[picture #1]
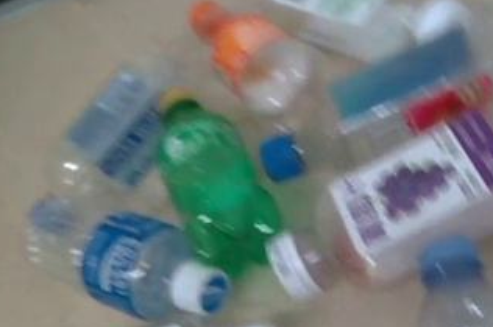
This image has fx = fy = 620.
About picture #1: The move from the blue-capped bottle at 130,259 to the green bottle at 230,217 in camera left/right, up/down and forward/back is 61mm to the right, 25mm up and 6mm back.
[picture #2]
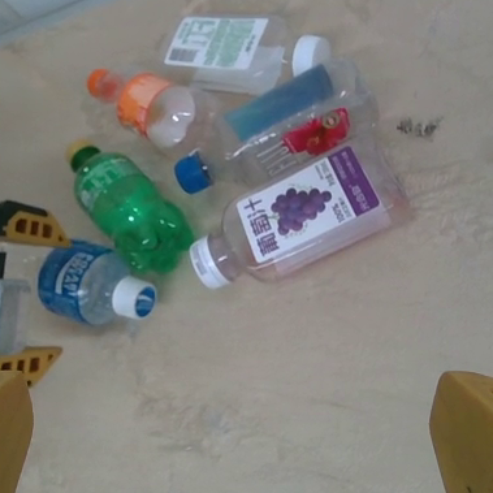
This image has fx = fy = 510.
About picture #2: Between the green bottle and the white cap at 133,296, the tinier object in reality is the white cap.
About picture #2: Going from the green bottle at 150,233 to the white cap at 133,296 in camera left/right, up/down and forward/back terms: 12mm to the left, 47mm down and 3mm back.
